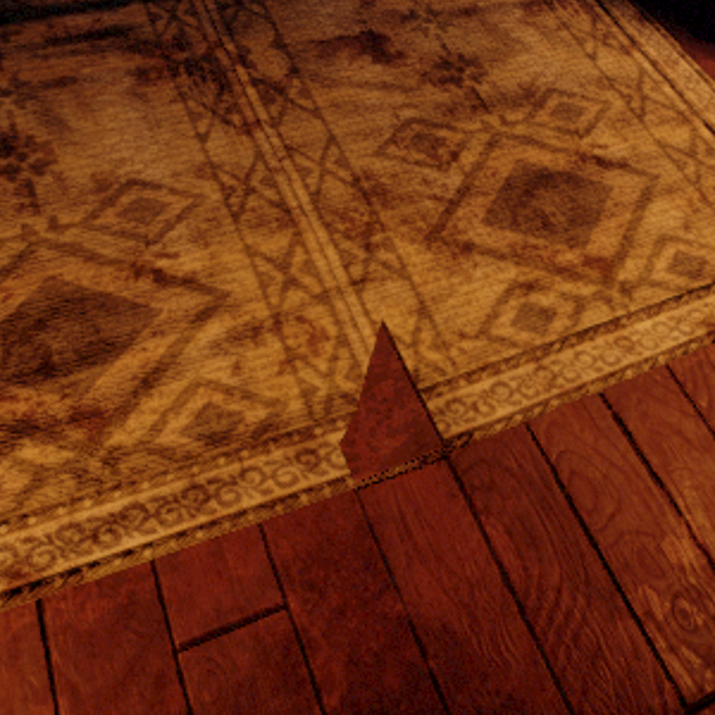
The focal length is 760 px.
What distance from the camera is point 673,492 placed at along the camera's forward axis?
1977 millimetres

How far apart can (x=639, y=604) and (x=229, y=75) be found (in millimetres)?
2139

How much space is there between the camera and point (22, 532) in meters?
1.85

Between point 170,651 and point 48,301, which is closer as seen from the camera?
point 170,651

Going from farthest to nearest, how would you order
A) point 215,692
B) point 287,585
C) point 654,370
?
point 654,370 > point 287,585 > point 215,692

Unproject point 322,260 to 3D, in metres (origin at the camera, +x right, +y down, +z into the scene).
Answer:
(-0.10, -0.30, 2.29)

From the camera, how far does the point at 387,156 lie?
2528mm

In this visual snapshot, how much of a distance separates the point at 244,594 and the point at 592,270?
137 centimetres

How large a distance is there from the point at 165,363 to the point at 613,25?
90.1 inches

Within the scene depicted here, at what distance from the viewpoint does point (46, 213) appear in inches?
91.9

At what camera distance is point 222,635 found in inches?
69.9

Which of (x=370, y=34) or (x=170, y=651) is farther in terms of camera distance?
(x=370, y=34)

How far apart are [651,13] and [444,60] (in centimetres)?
106

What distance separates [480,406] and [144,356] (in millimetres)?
908

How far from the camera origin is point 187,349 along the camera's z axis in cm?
211

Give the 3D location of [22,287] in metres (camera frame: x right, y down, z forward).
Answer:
(-0.91, -0.21, 2.20)

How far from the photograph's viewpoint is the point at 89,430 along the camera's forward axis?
1.98 meters

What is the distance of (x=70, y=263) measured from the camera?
224 cm

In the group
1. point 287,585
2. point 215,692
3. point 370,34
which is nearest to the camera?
point 215,692

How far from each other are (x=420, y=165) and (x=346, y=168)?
0.82 feet

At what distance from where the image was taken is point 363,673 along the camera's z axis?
1.74m

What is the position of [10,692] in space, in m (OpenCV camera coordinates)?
(-0.70, 0.68, 1.71)
